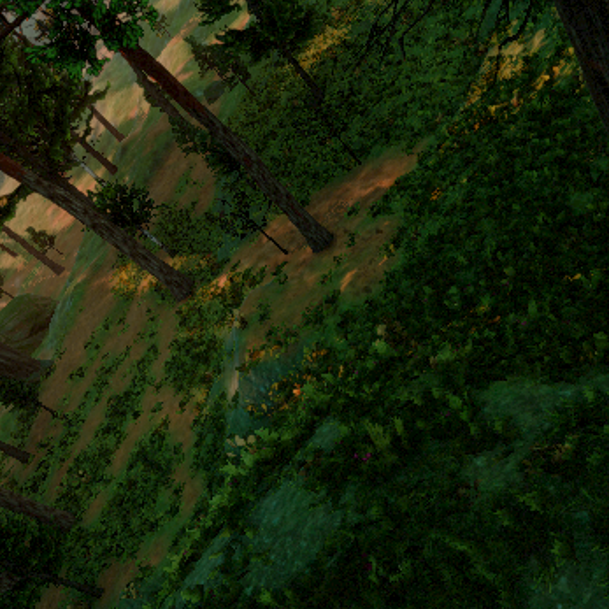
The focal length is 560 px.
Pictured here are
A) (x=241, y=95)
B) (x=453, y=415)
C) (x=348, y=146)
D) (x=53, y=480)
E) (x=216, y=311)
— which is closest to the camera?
(x=453, y=415)

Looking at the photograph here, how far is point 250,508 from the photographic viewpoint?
7.96m

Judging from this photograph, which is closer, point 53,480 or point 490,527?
point 490,527

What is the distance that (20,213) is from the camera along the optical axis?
2770 inches

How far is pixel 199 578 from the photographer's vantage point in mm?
7314

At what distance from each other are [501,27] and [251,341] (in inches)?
481

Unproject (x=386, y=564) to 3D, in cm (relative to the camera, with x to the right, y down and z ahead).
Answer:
(78, 242, 509)

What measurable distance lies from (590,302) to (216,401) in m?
15.0

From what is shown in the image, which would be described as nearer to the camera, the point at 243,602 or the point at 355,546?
the point at 355,546

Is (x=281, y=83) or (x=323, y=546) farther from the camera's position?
(x=281, y=83)

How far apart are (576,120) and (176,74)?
44717 mm

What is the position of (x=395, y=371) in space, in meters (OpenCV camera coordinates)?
(1.62, 1.18, 9.70)

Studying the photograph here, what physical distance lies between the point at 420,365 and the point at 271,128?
2238 cm

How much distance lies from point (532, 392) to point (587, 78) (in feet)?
14.2

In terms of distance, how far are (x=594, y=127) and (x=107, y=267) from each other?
32642 millimetres

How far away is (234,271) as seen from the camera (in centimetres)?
2527

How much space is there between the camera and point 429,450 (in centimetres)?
619

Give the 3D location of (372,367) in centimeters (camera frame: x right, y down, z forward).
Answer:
(134, 122, 1067)

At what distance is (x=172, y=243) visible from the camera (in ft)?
110

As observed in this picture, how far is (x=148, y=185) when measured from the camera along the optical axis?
41.6 metres

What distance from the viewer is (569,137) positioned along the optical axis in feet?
38.9

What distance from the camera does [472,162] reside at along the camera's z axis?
47.1ft

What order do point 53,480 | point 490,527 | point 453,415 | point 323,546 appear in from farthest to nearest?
1. point 53,480
2. point 453,415
3. point 323,546
4. point 490,527
